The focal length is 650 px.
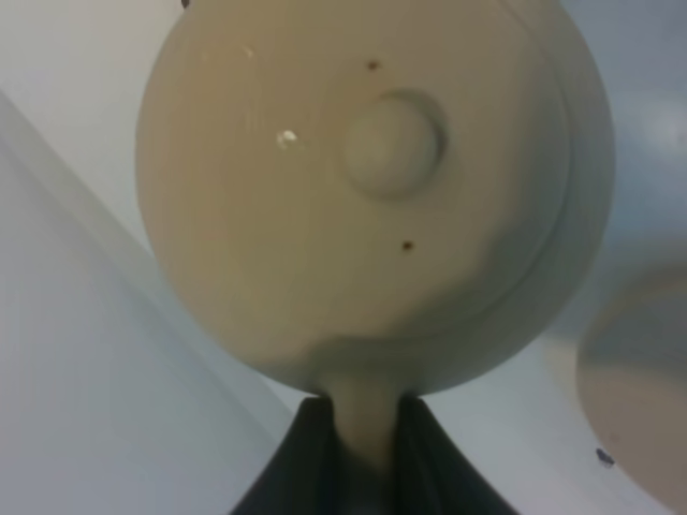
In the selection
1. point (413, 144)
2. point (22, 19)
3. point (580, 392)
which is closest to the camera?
point (413, 144)

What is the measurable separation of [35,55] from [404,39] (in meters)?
0.306

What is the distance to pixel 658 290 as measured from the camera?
20.1cm

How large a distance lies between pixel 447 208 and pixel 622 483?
0.207 meters

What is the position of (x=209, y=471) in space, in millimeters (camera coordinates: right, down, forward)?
(-80, 129, 395)

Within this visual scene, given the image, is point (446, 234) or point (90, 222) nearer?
point (446, 234)

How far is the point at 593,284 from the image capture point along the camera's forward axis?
21.9cm

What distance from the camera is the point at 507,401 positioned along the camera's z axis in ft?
0.932

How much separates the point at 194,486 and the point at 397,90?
0.341 metres

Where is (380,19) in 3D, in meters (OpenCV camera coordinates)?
(0.006, -0.038, 0.106)

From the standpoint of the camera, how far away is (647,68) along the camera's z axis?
17.0cm

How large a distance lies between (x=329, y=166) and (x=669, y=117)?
11.0 centimetres

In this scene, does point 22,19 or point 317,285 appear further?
point 22,19

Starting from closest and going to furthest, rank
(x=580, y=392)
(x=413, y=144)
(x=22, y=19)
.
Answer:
(x=413, y=144)
(x=580, y=392)
(x=22, y=19)

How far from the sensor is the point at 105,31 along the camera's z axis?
305mm

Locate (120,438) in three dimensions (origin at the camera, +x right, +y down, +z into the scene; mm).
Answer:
(-130, 107, 385)

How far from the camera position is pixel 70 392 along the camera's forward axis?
388 millimetres

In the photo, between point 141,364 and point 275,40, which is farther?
point 141,364

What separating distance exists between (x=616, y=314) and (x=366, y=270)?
13.4 cm

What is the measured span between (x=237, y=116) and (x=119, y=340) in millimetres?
323

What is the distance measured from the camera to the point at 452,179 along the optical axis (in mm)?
110

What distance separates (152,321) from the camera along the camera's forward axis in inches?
16.10

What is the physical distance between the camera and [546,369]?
0.256m
